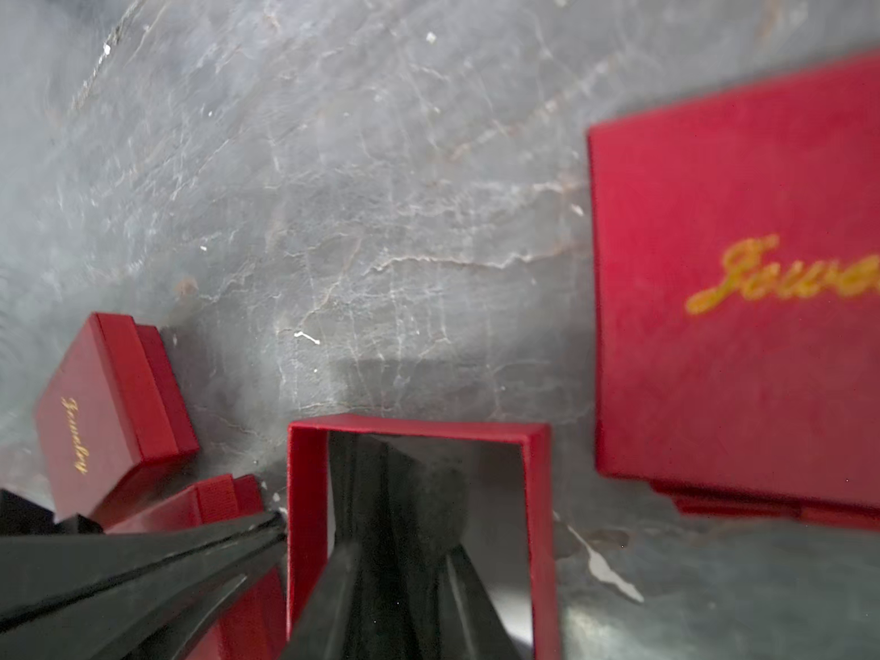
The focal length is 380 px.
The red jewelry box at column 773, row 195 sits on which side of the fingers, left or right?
Right
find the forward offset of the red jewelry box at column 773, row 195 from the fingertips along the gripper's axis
Approx. 0.022 m
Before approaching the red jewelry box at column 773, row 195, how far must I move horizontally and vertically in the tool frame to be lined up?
0.079 m to the right and 0.077 m up
